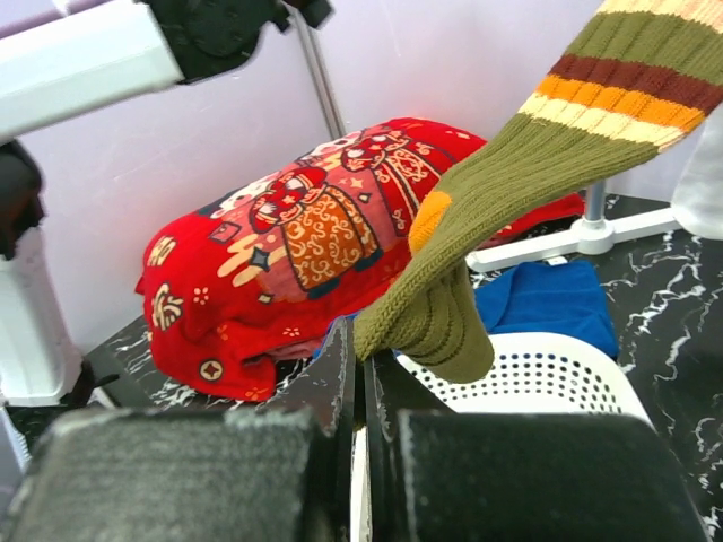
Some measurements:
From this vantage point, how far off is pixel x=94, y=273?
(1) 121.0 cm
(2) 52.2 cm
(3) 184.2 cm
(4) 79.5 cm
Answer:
(4)
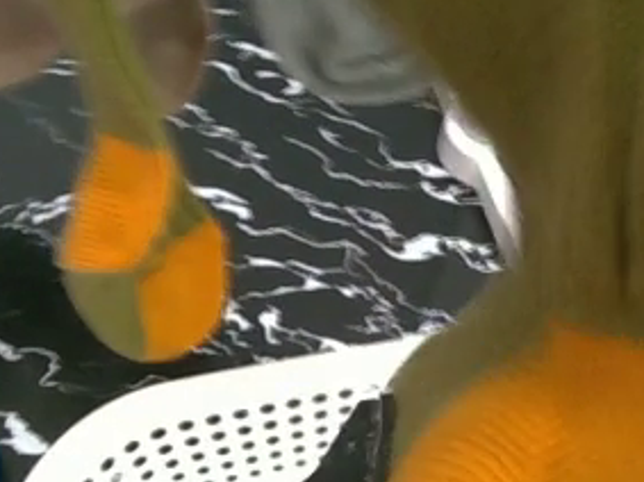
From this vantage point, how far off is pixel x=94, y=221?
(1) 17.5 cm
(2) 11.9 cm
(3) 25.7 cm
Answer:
(3)
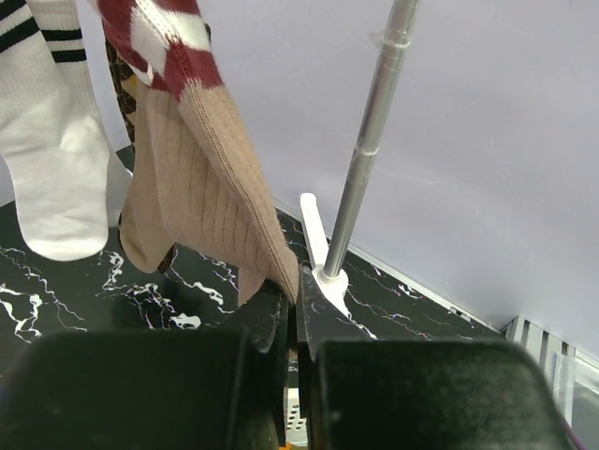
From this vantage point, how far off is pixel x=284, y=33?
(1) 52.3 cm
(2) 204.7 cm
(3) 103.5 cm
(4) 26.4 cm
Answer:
(1)
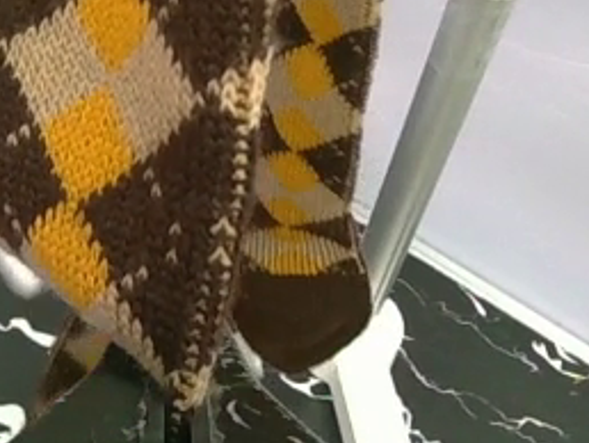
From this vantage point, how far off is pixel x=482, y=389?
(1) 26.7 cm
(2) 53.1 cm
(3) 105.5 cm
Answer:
(2)
